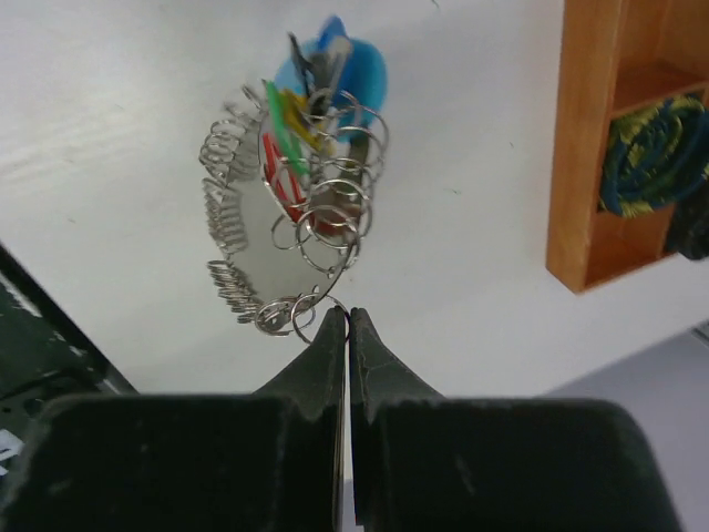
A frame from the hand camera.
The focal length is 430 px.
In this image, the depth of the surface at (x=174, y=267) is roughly 31.5 centimetres.
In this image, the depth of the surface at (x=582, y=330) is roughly 52.9 centimetres.
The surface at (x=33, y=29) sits 21.7 centimetres from the camera.
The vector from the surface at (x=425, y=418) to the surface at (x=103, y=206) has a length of 29.9 centimetres.
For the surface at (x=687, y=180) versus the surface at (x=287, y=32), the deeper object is the surface at (x=687, y=180).
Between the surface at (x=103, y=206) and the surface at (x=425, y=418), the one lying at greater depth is the surface at (x=103, y=206).
